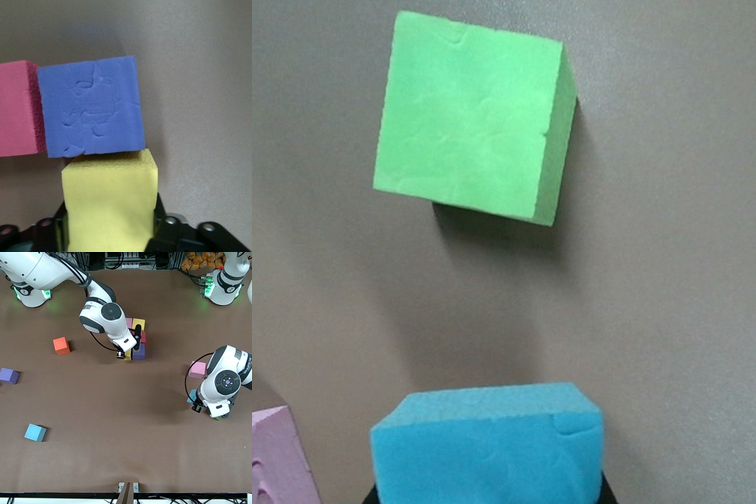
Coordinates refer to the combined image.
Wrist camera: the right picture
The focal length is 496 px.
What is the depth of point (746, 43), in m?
0.207
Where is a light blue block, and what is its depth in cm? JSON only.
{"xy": [485, 490], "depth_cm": 12.3}
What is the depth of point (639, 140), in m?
0.219
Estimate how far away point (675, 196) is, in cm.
22.0
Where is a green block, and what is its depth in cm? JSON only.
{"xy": [472, 117], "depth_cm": 16.9}
